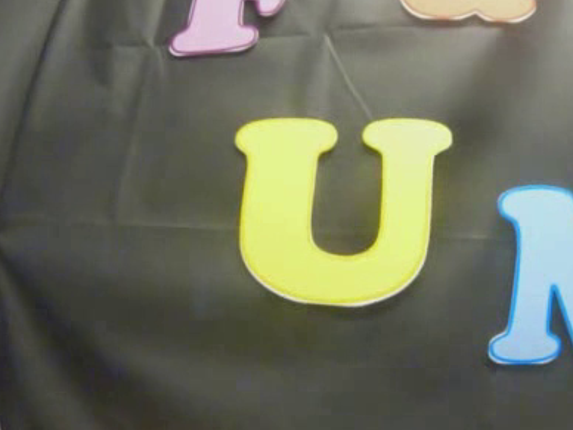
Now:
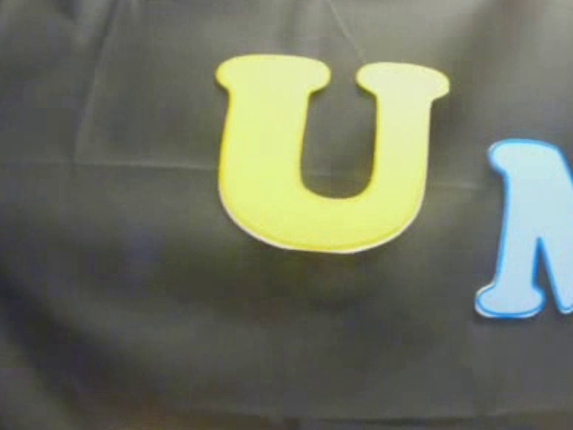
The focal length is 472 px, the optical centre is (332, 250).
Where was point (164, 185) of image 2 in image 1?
[194, 244]
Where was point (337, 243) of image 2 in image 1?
[348, 297]
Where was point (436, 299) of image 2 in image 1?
[450, 347]
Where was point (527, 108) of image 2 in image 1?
[539, 152]
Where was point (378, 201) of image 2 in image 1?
[385, 257]
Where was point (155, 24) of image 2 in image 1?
[181, 90]
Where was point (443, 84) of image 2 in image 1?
[447, 138]
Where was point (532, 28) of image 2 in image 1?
[541, 66]
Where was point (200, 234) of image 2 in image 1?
[226, 288]
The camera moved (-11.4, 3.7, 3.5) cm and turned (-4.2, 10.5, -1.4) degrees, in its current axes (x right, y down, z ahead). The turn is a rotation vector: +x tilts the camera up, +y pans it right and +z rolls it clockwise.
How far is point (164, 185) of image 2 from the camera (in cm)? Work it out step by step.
Same point in image 1: (194, 244)
Lens distortion: too large to triangulate
Depth by eye ≈ 67.8 cm
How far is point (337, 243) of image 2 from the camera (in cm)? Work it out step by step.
Same point in image 1: (348, 297)
Lens distortion: too large to triangulate
Depth by eye ≈ 67.8 cm
